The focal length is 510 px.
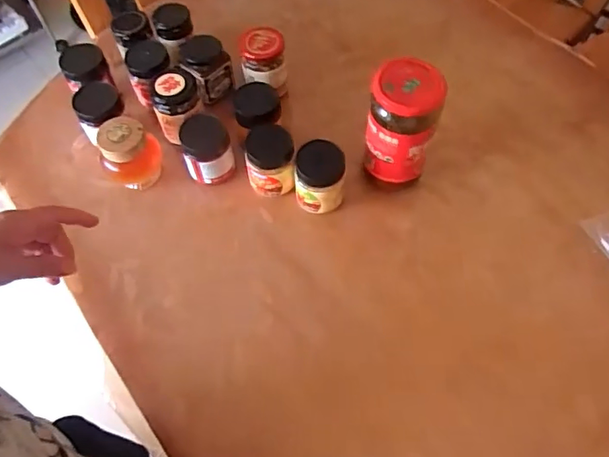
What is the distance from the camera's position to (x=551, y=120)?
0.75 m

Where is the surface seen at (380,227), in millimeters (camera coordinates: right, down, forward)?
(101, -2, 675)

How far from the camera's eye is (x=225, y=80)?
77.3cm

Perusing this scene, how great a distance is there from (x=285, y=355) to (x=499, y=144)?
1.442 ft

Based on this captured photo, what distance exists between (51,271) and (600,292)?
0.61 m

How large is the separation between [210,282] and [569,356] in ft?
1.43

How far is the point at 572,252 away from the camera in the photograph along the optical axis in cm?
64.3

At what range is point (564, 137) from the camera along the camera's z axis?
0.73m

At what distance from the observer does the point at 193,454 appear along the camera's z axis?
571mm

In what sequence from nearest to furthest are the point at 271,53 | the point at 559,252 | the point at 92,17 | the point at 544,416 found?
the point at 544,416 < the point at 559,252 < the point at 271,53 < the point at 92,17

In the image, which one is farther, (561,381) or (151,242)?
(151,242)

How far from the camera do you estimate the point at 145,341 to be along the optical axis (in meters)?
0.62

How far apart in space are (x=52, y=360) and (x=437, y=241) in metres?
0.49

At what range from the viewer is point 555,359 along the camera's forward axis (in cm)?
58.8

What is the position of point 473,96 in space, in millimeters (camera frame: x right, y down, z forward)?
(268, -211, 803)

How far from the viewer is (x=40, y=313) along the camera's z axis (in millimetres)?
628

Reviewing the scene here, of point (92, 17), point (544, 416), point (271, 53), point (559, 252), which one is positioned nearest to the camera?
point (544, 416)

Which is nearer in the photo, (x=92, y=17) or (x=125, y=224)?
(x=125, y=224)

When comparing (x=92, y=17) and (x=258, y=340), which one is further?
(x=92, y=17)

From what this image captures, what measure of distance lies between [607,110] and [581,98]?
3.9 centimetres

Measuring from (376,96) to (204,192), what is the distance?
0.942 ft

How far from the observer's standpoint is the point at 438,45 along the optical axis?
84.5 cm

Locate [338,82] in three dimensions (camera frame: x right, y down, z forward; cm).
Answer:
(5.7, -24.1, 82.9)
